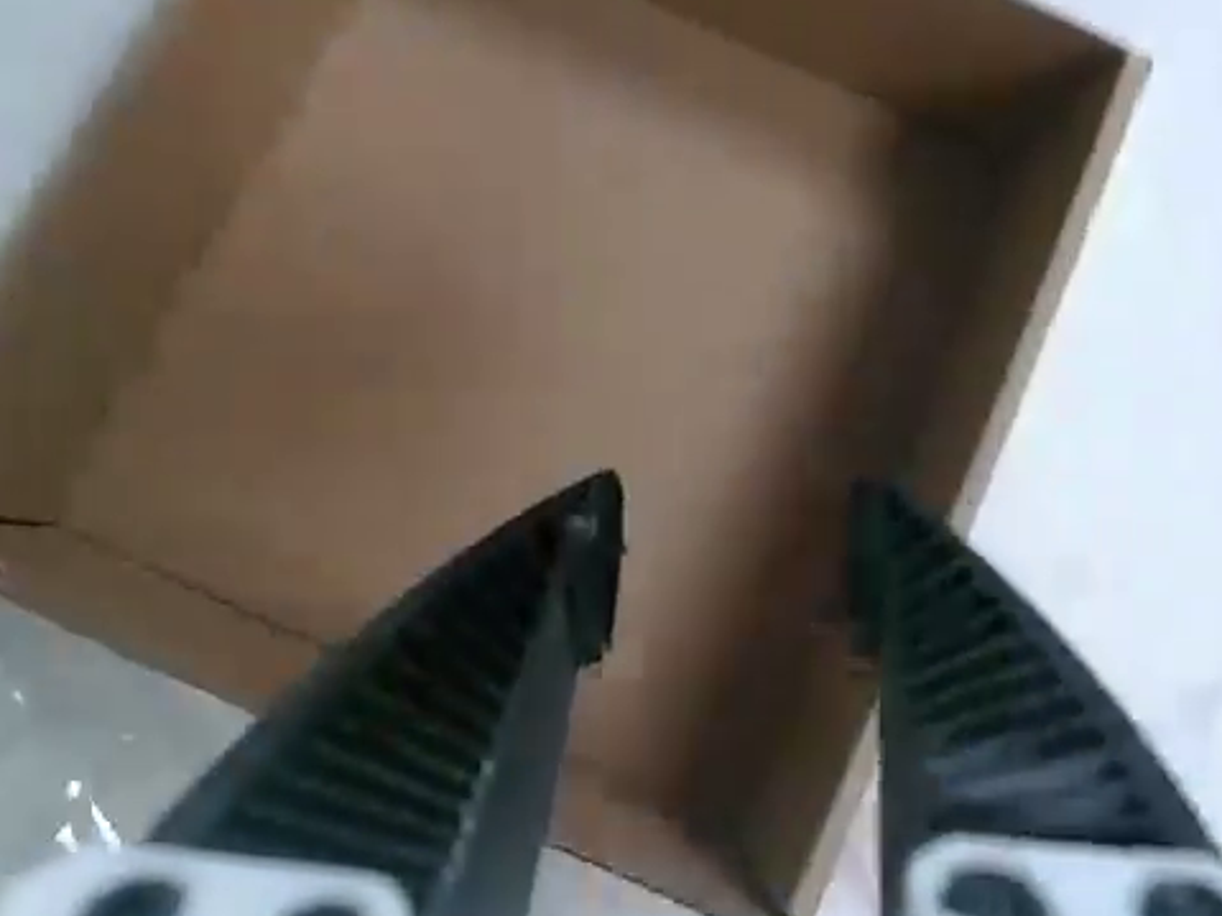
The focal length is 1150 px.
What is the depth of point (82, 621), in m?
0.170
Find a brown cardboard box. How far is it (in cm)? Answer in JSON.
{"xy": [539, 156], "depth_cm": 24.7}
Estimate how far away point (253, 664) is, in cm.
18.4
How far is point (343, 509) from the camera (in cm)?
22.6
